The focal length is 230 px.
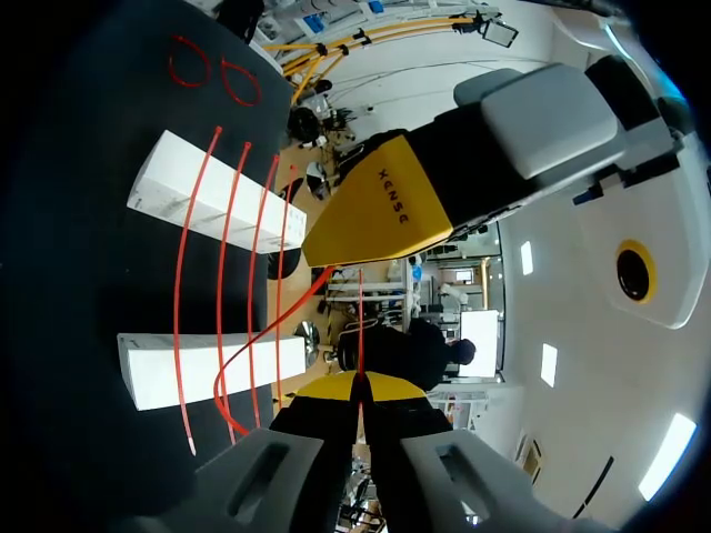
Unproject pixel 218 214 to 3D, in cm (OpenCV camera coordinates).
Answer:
(-17.6, -7.0, 24.5)

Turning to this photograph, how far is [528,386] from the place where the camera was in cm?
304.1

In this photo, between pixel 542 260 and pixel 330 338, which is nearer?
pixel 330 338

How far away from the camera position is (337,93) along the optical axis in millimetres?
2020

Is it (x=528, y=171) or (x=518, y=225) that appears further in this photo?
(x=518, y=225)

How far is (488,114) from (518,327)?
17.511ft

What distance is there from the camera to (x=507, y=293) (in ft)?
15.552

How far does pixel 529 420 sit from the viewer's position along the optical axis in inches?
102.35

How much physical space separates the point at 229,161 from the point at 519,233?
5.182 metres

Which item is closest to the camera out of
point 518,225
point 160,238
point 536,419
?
point 160,238

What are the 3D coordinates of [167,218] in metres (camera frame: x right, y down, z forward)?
(-0.269, -0.074, 0.236)

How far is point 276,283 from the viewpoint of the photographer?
4.881ft

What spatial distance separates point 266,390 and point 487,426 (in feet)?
15.626

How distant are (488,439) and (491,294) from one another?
10.910 ft

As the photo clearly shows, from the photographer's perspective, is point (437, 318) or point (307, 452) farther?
point (437, 318)

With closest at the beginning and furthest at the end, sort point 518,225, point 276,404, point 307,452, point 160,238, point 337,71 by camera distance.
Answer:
point 307,452
point 160,238
point 276,404
point 337,71
point 518,225

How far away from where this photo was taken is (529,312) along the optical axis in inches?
138.84

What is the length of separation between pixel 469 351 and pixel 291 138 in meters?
2.112

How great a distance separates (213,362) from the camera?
0.210 metres

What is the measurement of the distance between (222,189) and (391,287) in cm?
166.8

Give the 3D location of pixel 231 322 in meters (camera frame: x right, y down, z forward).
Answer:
(-0.224, 0.088, 0.355)

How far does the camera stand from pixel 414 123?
8.324ft

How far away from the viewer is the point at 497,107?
65 mm
